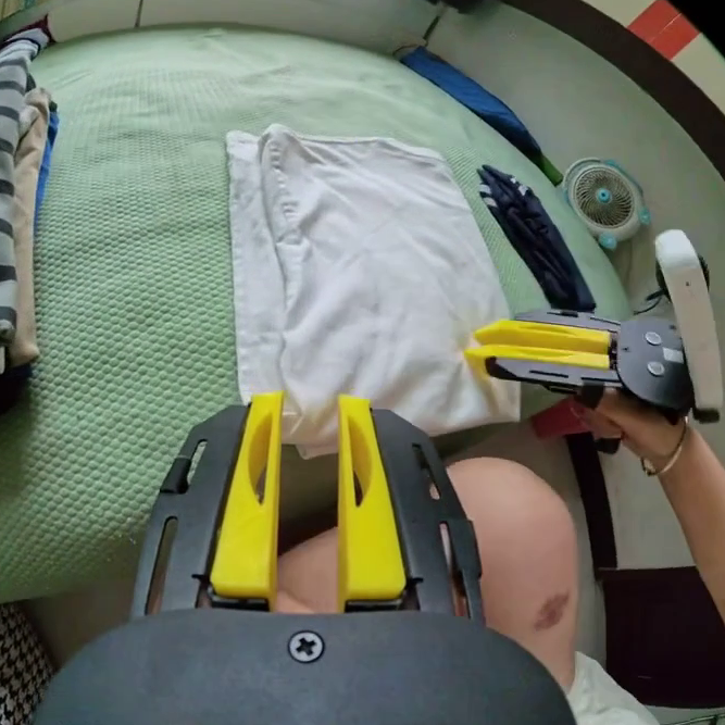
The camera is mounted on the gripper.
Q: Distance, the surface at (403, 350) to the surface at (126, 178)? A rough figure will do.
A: roughly 0.32 m
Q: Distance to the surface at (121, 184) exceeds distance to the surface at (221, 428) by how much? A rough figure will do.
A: roughly 0.12 m
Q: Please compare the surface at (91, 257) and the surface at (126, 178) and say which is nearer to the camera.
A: the surface at (91, 257)
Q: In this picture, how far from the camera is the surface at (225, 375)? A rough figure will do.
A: roughly 0.20 m
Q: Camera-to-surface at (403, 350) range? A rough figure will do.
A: roughly 0.26 m
